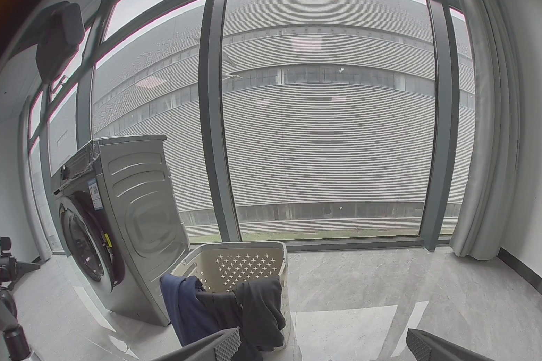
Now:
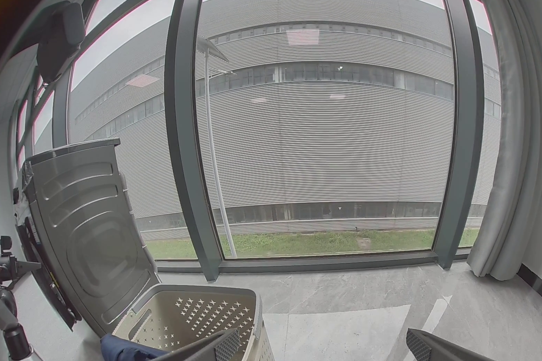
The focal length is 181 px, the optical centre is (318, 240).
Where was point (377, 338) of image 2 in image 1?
[369, 295]
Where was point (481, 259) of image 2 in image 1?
[461, 241]
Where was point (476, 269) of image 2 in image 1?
[457, 250]
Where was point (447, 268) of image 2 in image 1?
[431, 250]
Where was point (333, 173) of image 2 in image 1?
[334, 170]
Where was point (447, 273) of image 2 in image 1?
[432, 254]
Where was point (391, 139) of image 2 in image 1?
[380, 142]
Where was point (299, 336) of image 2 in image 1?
[307, 294]
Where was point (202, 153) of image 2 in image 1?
[227, 151]
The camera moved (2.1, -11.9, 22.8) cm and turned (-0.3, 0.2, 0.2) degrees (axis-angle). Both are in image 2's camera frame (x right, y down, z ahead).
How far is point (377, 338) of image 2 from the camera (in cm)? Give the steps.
In image 1: (369, 295)
Lens distortion: too large to triangulate
Depth ~ 66.1 cm
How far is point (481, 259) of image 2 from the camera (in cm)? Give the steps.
In image 1: (461, 241)
Lens distortion: too large to triangulate
Depth ~ 86.5 cm
